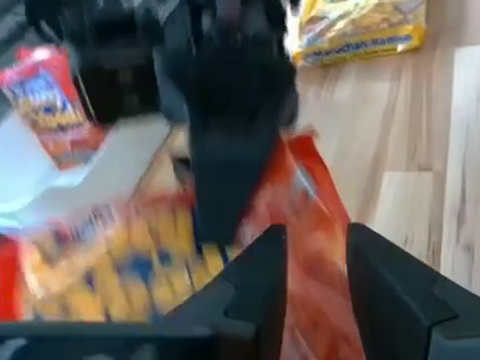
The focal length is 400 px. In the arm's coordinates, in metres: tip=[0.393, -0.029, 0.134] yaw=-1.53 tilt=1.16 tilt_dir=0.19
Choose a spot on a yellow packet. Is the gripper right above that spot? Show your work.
Yellow packet: at (361, 20)
Going straight down, the gripper lands: below the image
Error right in the image ≈ 0.034 m
Error up in the image ≈ 0.312 m
Image right, in the arm's axes = (cos(yaw), sin(yaw)) = (cos(-1.53), sin(-1.53)) = (0.041, -0.999)
Image up, in the arm's axes = (-sin(yaw), cos(yaw)) = (0.999, 0.041)
Move = error right * image right + error up * image up = 0.034 * (0.041, -0.999) + 0.312 * (0.999, 0.041) = (0.313, -0.021) m
Target = tip + move = (0.393, -0.029) + (0.313, -0.021) = (0.706, -0.050) m
Distance to move = sqrt(0.313^2 + (-0.021)^2) = 0.314 m
Lined up (within 0.02 m)? 0.314 >= 0.02, so no
